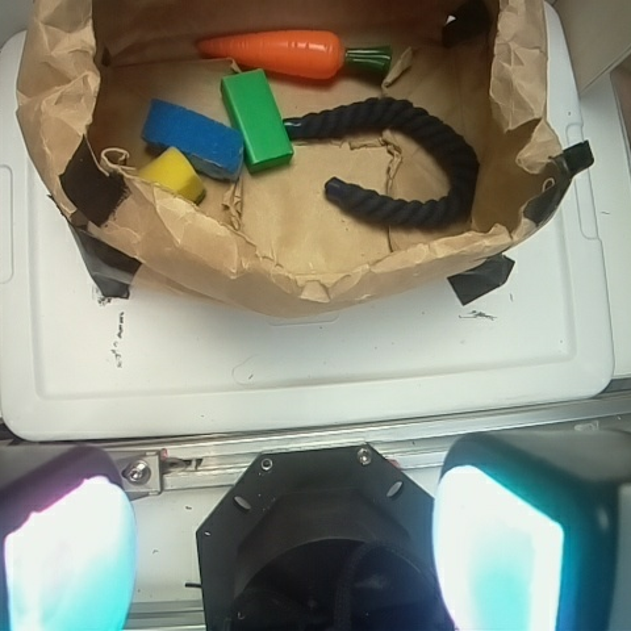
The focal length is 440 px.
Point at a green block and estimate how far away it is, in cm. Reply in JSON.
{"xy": [257, 118], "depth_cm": 28.0}
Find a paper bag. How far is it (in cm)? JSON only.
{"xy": [260, 270], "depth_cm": 17.8}
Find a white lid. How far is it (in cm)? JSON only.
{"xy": [300, 355], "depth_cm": 28.6}
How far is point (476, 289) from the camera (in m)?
0.278
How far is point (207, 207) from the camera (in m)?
0.290
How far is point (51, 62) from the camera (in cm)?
18.9
